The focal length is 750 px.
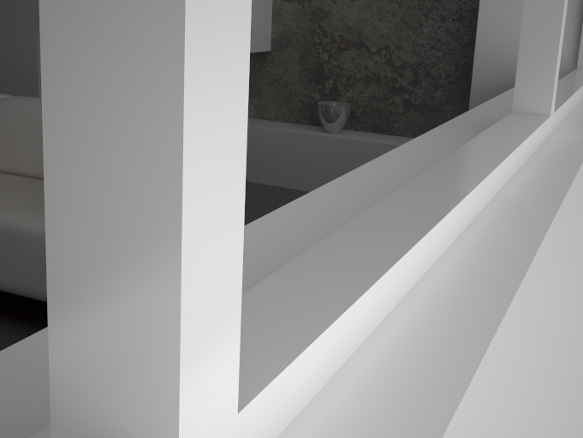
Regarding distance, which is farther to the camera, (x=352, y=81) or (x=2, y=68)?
(x=2, y=68)

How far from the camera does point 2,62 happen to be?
19.2ft

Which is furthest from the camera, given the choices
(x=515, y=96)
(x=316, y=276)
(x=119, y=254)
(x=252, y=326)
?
(x=515, y=96)

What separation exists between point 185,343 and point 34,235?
249 cm

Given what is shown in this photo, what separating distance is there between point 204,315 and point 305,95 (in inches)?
185

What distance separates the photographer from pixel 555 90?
7.29 feet

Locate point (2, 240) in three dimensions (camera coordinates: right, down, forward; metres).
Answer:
(-1.10, 0.08, 2.87)

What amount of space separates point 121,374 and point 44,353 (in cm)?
31

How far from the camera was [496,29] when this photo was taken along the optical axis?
166 inches

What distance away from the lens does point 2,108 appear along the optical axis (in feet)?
11.7

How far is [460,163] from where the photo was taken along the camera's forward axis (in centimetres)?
150

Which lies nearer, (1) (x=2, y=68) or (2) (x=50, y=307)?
(2) (x=50, y=307)

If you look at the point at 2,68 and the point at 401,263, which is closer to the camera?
the point at 401,263

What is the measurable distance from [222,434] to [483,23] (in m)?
4.04

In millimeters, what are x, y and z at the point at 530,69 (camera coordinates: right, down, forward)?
(699, -439, 2198)

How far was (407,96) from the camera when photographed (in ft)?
15.8

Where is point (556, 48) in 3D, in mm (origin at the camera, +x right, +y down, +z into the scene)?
(759, -489, 2154)

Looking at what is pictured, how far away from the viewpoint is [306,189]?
16.3 feet

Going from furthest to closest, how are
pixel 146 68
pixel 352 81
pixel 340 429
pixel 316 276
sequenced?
pixel 352 81
pixel 316 276
pixel 340 429
pixel 146 68

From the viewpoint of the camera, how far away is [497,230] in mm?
1281

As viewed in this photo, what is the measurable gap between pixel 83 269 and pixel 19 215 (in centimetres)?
254

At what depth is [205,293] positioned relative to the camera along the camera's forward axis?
50cm

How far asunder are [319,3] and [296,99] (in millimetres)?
658
